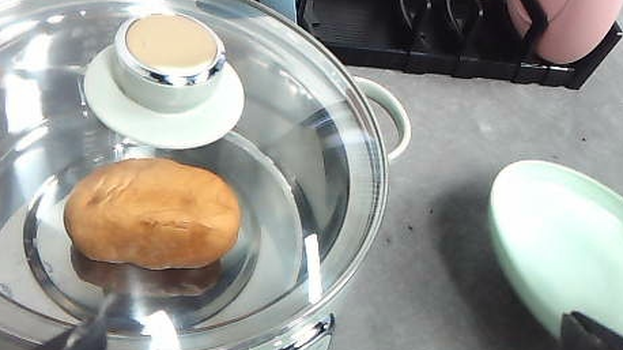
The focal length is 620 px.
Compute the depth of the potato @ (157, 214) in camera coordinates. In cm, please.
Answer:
32.8
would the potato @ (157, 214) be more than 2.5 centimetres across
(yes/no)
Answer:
Yes
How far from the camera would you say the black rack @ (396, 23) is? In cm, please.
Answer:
63.8
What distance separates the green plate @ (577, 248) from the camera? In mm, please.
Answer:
507
